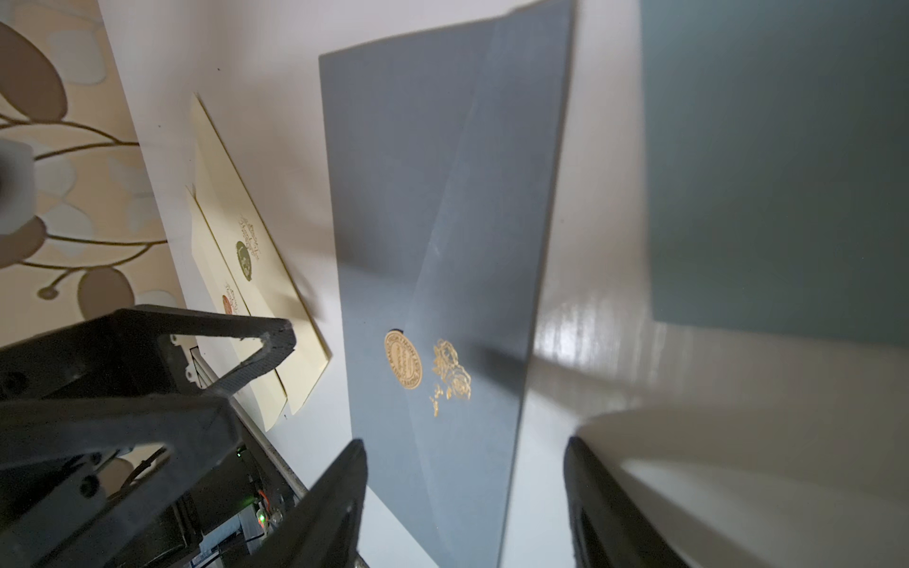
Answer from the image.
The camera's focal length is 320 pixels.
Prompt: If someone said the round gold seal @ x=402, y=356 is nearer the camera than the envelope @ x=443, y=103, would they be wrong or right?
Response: wrong

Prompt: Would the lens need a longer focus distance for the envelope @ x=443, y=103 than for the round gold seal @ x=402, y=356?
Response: no

